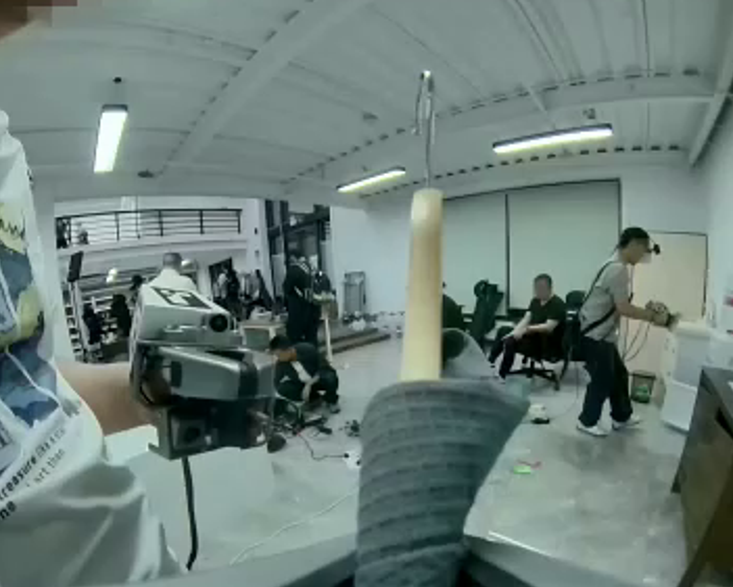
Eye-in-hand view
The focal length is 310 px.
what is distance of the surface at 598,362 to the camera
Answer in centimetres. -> 179.6
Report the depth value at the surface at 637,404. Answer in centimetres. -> 215.2
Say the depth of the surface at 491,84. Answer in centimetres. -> 253.5
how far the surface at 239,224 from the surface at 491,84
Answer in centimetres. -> 466.4
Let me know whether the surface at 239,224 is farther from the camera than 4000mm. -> yes
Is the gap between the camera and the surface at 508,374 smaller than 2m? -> no
